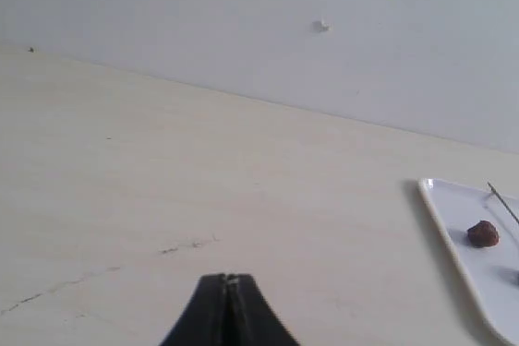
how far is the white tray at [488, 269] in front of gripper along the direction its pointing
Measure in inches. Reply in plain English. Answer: The approach-axis offset between the TCP and the white tray is 11.1 inches.
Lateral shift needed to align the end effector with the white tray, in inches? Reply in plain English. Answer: The sideways correction needed to align the end effector with the white tray is 10.0 inches to the right.
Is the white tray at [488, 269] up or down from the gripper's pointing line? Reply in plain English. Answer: In gripper coordinates, pointing straight at the white tray at [488, 269] requires the gripper to move down.
